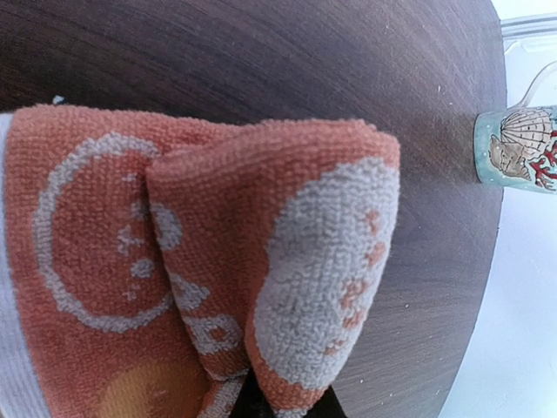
line length the surface at column 312, row 74 to the surface at column 469, row 176	201 millimetres
line length the surface at column 423, row 236 to the surface at column 412, row 141	66 millimetres
line length the surface at column 386, row 225 to the surface at column 122, row 302	64 millimetres
depth of the surface at column 423, row 236	187 millimetres
